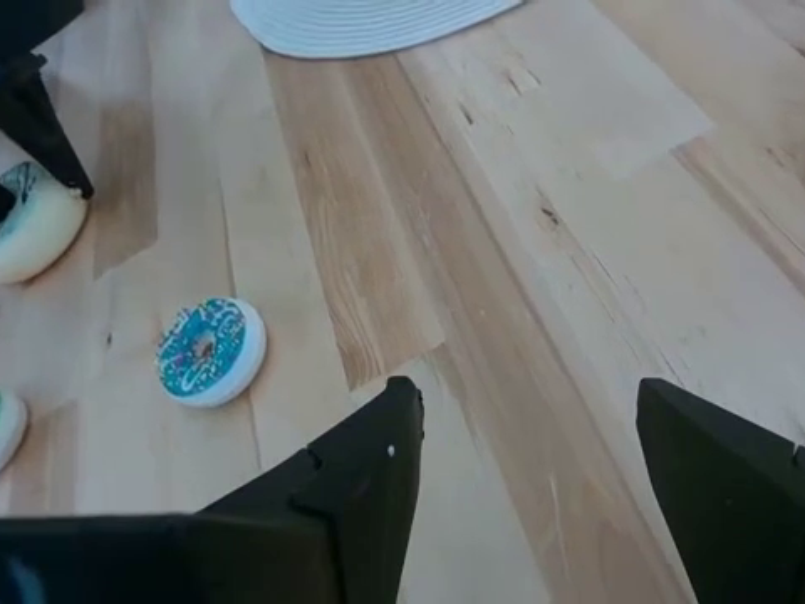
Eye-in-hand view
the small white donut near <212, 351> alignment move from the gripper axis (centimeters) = left by 12.1 and down by 4.0
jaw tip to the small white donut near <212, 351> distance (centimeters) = 16.7
